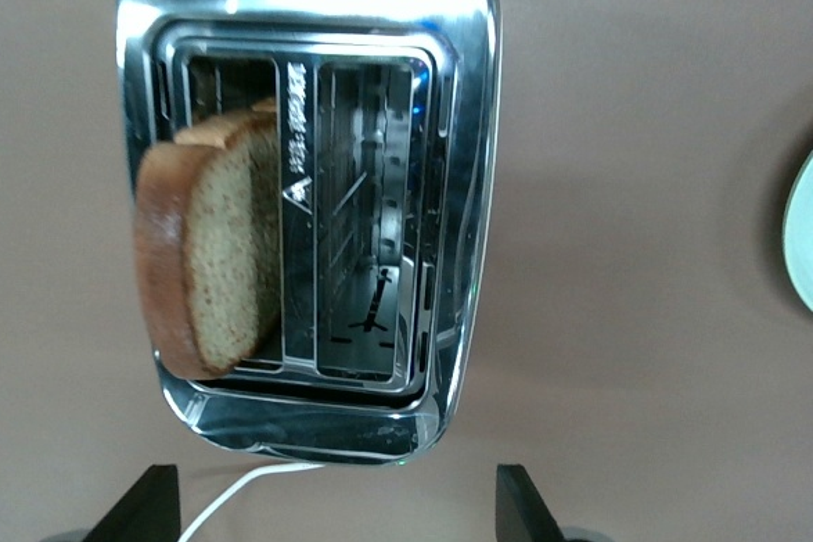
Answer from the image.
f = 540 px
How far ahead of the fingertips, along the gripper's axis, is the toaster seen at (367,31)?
1.7 in

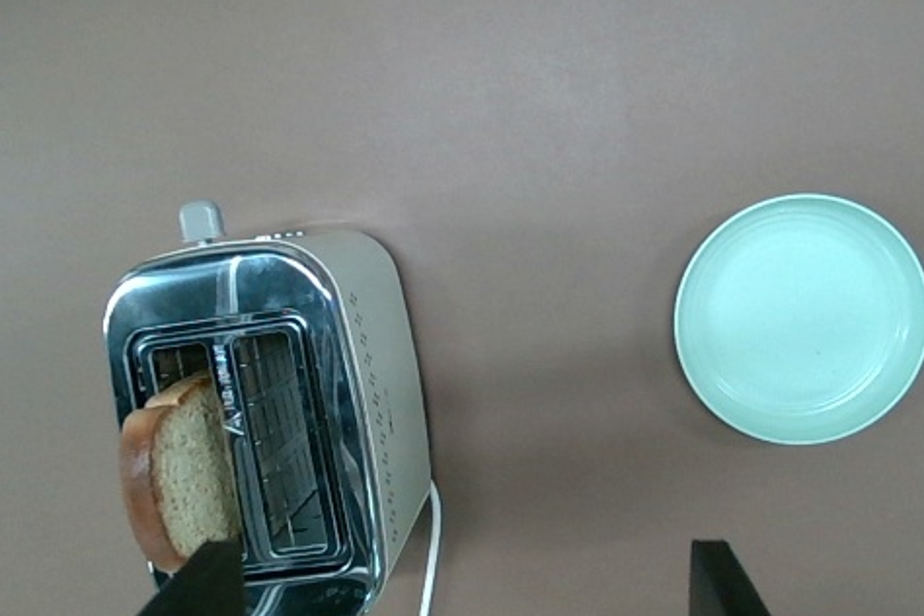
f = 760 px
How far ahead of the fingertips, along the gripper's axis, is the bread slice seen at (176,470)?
10.4 in

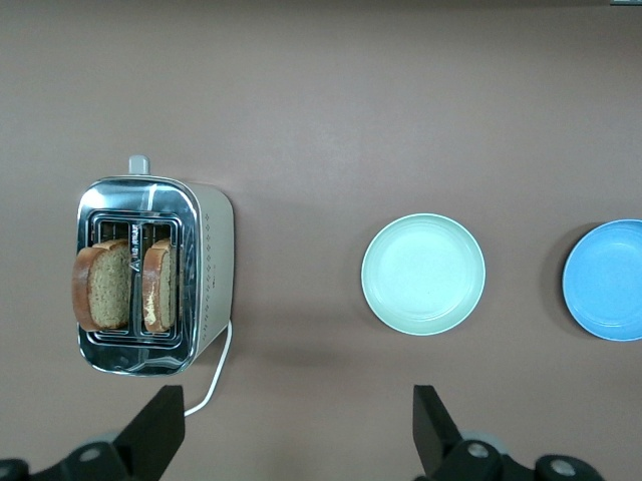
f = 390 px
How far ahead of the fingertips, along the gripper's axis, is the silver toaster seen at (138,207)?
12.1 in

